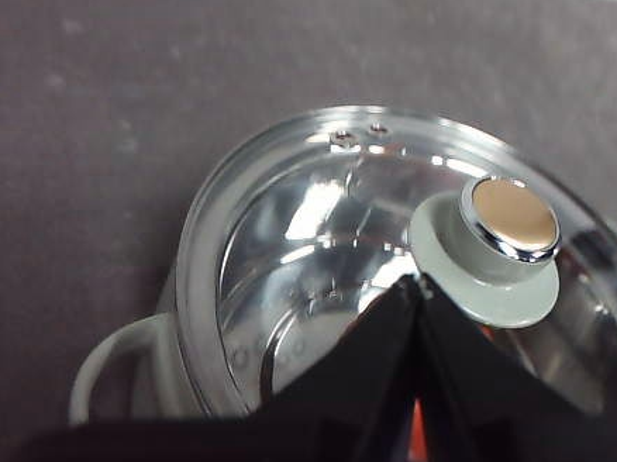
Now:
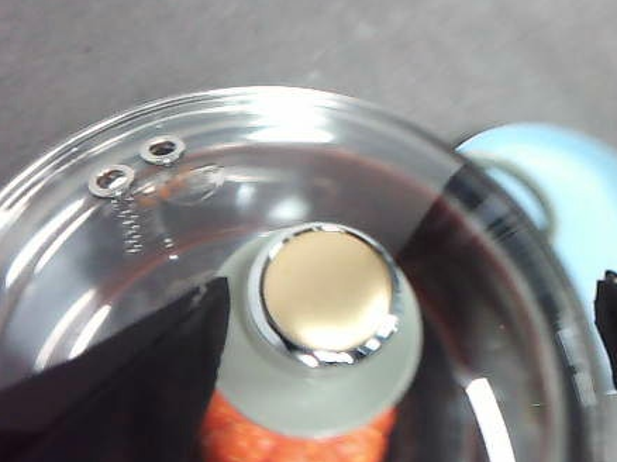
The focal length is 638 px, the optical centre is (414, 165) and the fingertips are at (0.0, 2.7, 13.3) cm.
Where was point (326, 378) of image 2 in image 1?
[495, 283]
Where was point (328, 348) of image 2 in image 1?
[511, 245]
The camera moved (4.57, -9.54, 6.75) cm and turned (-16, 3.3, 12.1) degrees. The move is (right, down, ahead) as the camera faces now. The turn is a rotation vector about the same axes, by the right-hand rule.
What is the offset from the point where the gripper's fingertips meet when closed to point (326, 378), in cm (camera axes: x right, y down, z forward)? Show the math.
Match in image 1: (495, 283)
Lens distortion: small
With the camera's turn undone = (495, 283) rotated by (16, -3.3, -12.1) degrees = (461, 89)
Shift in y = 89 - 378 = -289 px
Pixels from centre = 89 - 165 = -76 px
Depth = (focal length * move down - pixels from centre * move ahead) / shift = (638 * (-9.54) - (-76) * 6.75) / (-289) = (-6086.52 - (-513)) / (-289) = -5573.52 / (-289) = 19.3 cm
Right of the camera = (x - centre x) * depth / focal length = (326 - 414) * 19.3 / 638 = -2.7 cm
Down from the camera = (y - centre y) * depth / focal length = (378 - 165) * 19.3 / 638 = 6.4 cm
Offset = (right, down, depth) - fingertips = (-2.7, 6.4, 19.3) - (0.0, 2.7, 13.3) = (-2.7, 3.7, 6.0) cm
Between the fingers? no
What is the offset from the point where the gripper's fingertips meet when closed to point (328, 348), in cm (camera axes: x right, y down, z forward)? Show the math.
Match in image 1: (511, 245)
Lens distortion: small
With the camera's turn undone = (511, 245) rotated by (16, -3.3, -12.1) degrees = (470, 49)
Shift in y = 49 - 348 = -299 px
Pixels from centre = 49 - 165 = -116 px
Depth = (focal length * move down - pixels from centre * move ahead) / shift = (638 * (-9.54) - (-116) * 6.75) / (-299) = (-6086.52 - (-783)) / (-299) = -5303.52 / (-299) = 17.7 cm
Right of the camera = (x - centre x) * depth / focal length = (328 - 414) * 17.7 / 638 = -2.4 cm
Down from the camera = (y - centre y) * depth / focal length = (348 - 165) * 17.7 / 638 = 5.1 cm
Offset = (right, down, depth) - fingertips = (-2.4, 5.1, 17.7) - (0.0, 2.7, 13.3) = (-2.4, 2.4, 4.4) cm
Between the fingers? no
